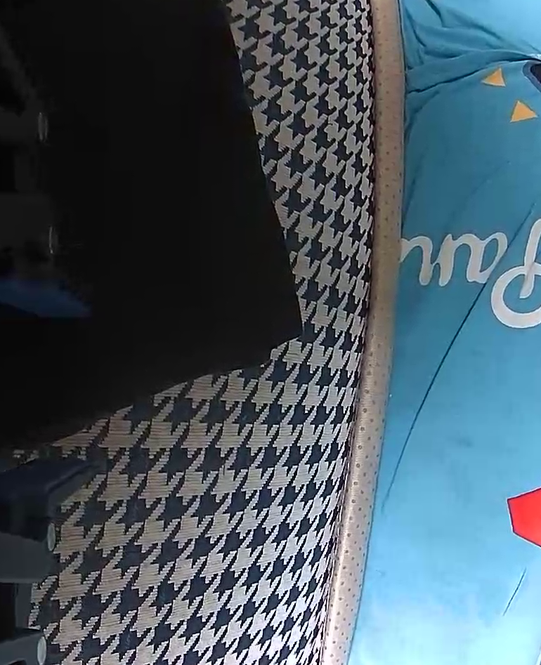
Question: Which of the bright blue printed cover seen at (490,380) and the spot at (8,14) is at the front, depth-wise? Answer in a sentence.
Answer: Looking at the bright blue printed cover seen at (490,380) and the spot at (8,14), the camera sits closer to the spot at (8,14).

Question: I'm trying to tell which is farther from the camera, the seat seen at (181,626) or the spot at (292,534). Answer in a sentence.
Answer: Of the seat seen at (181,626) and the spot at (292,534), the one sitting further away is the spot at (292,534).

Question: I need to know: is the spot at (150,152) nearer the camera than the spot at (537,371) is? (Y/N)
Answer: Y.

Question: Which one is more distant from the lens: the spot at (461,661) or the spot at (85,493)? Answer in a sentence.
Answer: Checking the spot at (461,661) against the spot at (85,493), the farther from the camera turns out to be the spot at (461,661).

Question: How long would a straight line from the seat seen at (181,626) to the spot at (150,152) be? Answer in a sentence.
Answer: The spot at (150,152) lies at a distance from the seat seen at (181,626) of about 236 mm.

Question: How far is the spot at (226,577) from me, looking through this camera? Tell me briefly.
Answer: The depth of the spot at (226,577) is 272 mm.

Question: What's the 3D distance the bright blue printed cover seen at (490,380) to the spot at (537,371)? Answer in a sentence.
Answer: Taking depth into account, the bright blue printed cover seen at (490,380) and the spot at (537,371) are 36 mm apart.

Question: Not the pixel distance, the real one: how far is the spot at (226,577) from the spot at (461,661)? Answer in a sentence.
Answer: The actual distance between the spot at (226,577) and the spot at (461,661) is close to 227 mm.

